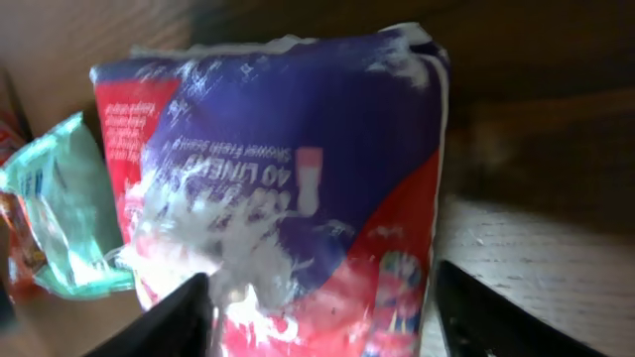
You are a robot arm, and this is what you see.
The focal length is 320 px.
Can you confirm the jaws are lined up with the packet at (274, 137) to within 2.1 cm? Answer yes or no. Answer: no
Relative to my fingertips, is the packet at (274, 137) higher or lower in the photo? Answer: higher
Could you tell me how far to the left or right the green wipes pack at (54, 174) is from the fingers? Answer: left by 16.6 cm
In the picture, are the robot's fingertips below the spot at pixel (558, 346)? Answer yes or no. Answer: no
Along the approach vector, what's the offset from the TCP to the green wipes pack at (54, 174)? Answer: 11.2 cm
